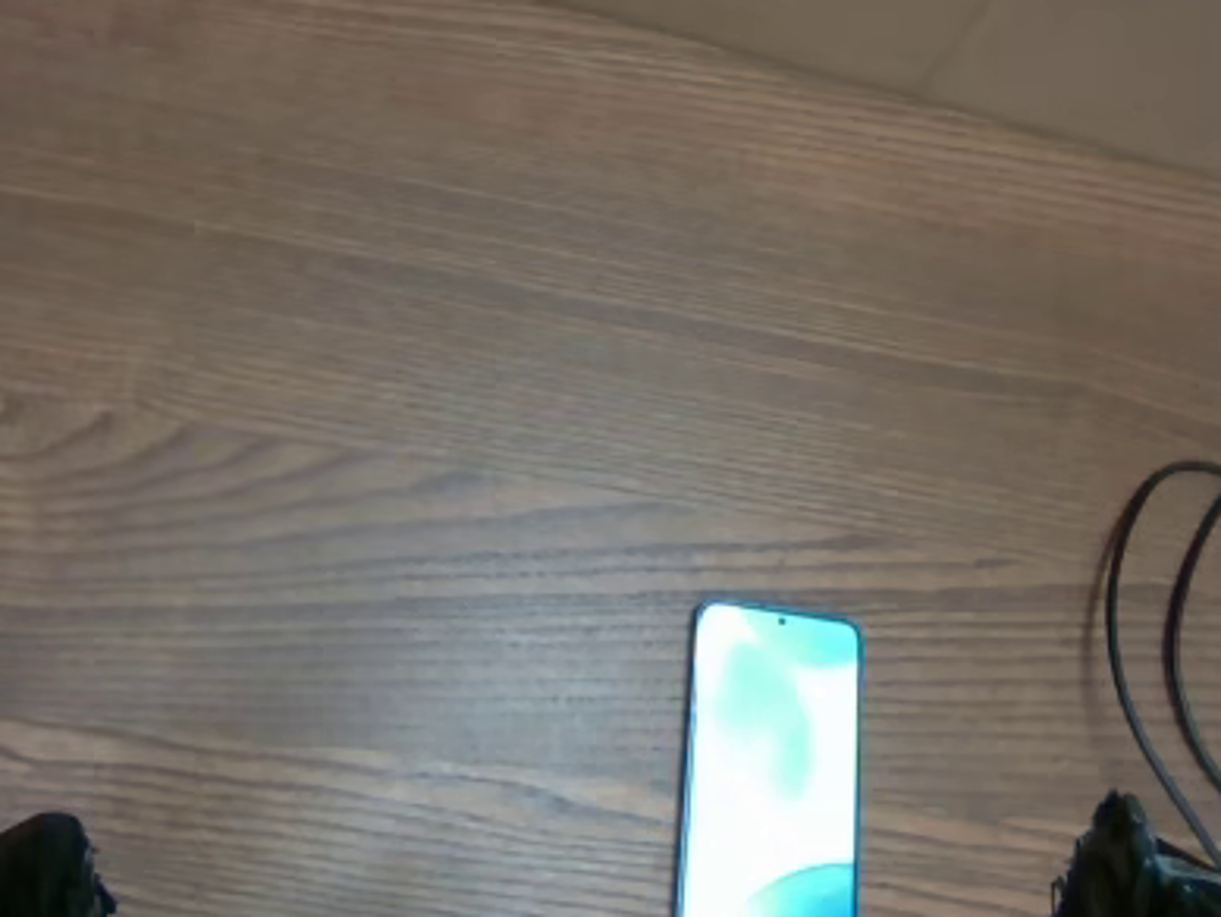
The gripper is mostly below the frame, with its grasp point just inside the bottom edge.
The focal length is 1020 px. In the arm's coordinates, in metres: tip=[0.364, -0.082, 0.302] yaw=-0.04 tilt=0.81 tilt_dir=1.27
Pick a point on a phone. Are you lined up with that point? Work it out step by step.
Phone: at (767, 877)
Going straight down, the gripper lands at: (372, 856)
Offset right in the image ≈ 0.155 m
Offset up in the image ≈ -0.007 m
Image right, in the arm's axes = (cos(yaw), sin(yaw)) = (cos(-0.04), sin(-0.04)) = (0.999, -0.040)
Image up, in the arm's axes = (-sin(yaw), cos(yaw)) = (0.040, 0.999)
Move = offset right · image right + offset up · image up = 0.155 · (0.999, -0.040) + (-0.007) · (0.040, 0.999) = (0.155, -0.013) m
Target = tip + move = (0.364, -0.082) + (0.155, -0.013) = (0.519, -0.095) m
Length of the move = √(0.155² + (-0.013)²) = 0.156 m
Lined up (within 0.02 m)? 0.156 ≥ 0.02, so no
